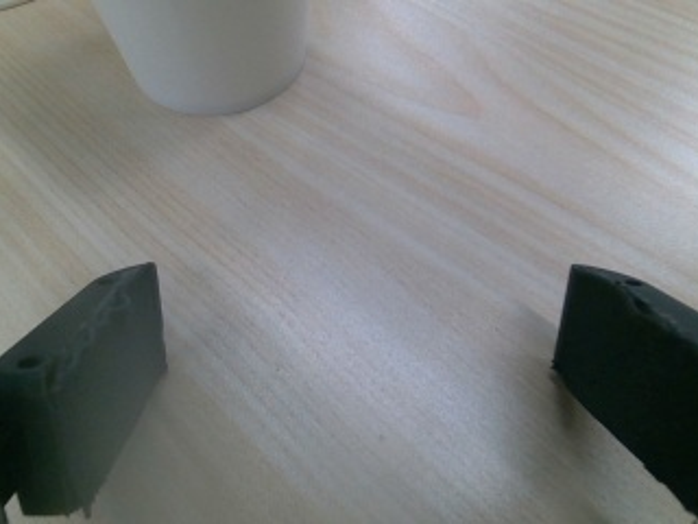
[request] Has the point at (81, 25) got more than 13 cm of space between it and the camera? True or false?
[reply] True.
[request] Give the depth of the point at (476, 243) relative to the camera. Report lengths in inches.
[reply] Looks like 5.9 in.
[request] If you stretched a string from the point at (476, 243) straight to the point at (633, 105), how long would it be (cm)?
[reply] Around 9.0 cm, point to point.
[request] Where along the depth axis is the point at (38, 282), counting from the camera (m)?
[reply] I'd say 0.139 m.
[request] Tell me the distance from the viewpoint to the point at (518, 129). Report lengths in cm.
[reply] I'd estimate 17.4 cm.
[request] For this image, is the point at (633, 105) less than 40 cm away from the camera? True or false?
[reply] True.
